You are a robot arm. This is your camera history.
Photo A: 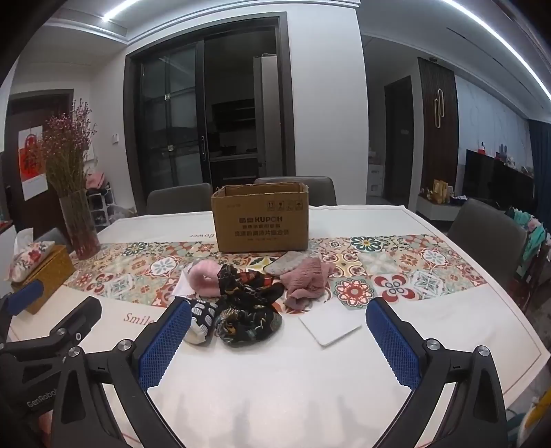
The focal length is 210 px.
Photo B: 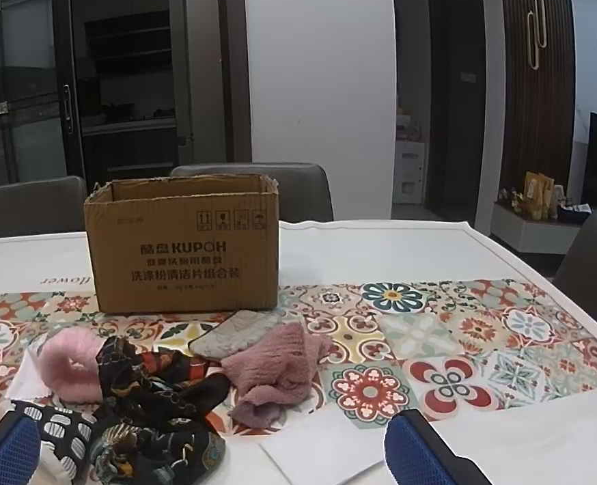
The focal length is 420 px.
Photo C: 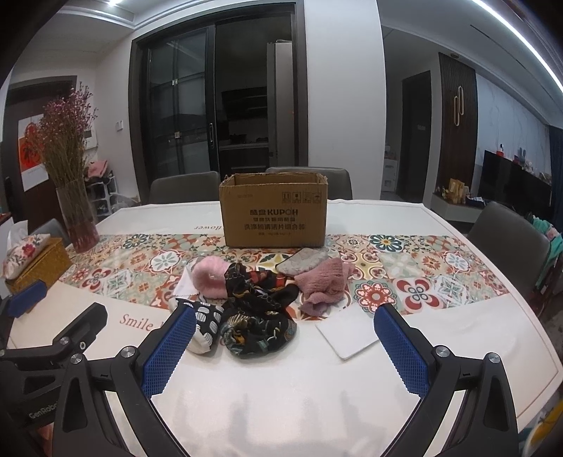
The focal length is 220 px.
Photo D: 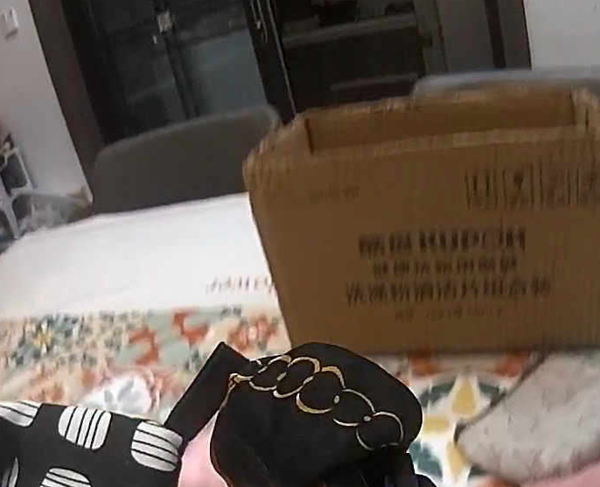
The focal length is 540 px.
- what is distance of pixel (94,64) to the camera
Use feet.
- It's roughly 6.0 feet from the lens.
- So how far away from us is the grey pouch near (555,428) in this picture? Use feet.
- I'd say 0.8 feet.
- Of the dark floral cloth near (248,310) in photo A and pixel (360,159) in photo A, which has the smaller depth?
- The dark floral cloth near (248,310) in photo A sits closer.
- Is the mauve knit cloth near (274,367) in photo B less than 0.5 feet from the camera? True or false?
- false
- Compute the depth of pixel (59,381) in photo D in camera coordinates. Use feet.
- It's roughly 1.5 feet from the lens.
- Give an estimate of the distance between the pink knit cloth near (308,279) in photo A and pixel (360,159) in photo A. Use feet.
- Estimated: 4.8 feet.
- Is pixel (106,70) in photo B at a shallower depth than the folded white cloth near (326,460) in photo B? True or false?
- false
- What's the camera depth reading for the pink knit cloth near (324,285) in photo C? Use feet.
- I'd estimate 1.1 feet.
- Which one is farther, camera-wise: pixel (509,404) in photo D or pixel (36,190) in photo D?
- Pixel (36,190) in photo D.
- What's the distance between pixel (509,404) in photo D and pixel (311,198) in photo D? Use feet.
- Somewhere around 0.6 feet.
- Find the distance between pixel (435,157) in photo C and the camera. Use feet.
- I'd say 7.0 feet.
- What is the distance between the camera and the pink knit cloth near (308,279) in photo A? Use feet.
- The depth is 1.2 feet.
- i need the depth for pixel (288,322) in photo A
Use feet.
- Close to 1.1 feet.
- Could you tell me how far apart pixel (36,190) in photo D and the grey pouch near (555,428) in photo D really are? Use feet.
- About 7.2 feet apart.
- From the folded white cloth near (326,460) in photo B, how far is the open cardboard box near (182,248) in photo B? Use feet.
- Around 1.0 feet, point to point.
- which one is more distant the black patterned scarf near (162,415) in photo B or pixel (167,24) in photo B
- That would be pixel (167,24) in photo B.
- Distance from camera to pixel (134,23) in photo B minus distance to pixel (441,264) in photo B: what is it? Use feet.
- Pixel (134,23) in photo B sits 7.9 feet further back.
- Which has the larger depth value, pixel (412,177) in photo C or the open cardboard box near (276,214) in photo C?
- Probably pixel (412,177) in photo C.
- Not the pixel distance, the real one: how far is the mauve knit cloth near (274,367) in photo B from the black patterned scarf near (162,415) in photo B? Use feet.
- Roughly 0.4 feet.
